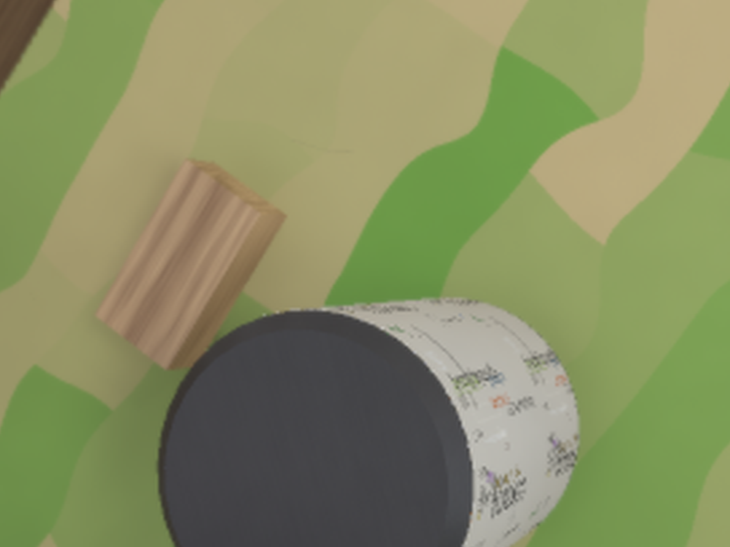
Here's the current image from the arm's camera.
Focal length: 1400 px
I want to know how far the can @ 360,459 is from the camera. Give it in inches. 11.6 inches
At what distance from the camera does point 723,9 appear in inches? 14.7 inches
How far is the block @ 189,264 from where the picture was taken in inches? 16.2 inches
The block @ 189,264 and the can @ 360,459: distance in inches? 5.3 inches
